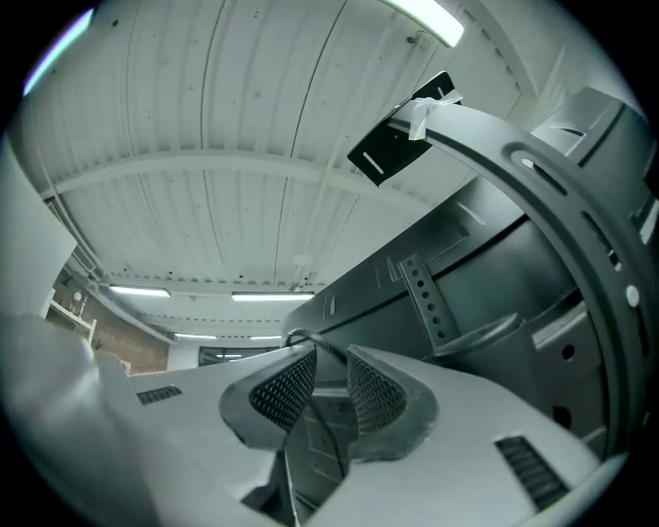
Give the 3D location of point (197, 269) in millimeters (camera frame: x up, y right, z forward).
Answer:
(2, -1971, 1892)

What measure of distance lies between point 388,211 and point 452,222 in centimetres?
176.5

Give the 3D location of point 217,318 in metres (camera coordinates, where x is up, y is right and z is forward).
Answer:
(-1.275, -2.918, 3.423)

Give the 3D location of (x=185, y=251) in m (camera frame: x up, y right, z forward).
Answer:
(0.231, -1.900, 1.607)

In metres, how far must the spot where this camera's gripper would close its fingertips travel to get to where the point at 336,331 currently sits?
0.214

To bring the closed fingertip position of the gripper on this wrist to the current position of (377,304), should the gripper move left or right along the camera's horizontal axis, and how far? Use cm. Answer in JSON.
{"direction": "right", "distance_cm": 8.5}

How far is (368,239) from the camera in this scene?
6.943 ft

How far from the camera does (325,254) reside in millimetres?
2228

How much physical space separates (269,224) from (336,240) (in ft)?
2.823

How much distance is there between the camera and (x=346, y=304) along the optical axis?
319 millimetres

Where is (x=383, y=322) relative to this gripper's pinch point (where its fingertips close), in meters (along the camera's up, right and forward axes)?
(-0.030, 0.089, 0.123)

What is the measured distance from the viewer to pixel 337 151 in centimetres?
93.5

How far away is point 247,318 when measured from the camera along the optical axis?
3670 mm

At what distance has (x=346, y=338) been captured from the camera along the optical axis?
0.276 m

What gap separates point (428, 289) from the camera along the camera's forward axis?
181mm

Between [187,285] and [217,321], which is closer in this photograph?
[187,285]

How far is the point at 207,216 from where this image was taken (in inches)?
52.97

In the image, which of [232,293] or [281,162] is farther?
[232,293]

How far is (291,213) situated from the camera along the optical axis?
5.144ft

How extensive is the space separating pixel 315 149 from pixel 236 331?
444.5 cm

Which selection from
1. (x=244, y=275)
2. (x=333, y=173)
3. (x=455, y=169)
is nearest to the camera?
(x=333, y=173)

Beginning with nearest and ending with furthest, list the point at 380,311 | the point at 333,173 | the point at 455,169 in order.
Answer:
the point at 380,311, the point at 333,173, the point at 455,169

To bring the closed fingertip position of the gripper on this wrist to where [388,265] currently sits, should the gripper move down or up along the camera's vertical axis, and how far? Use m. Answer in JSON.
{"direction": "up", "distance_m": 0.061}

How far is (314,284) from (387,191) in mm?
1985

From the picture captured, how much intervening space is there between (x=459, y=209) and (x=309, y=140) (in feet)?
4.247

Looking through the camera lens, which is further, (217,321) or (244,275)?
(217,321)

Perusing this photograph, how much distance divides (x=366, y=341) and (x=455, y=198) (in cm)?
29.3
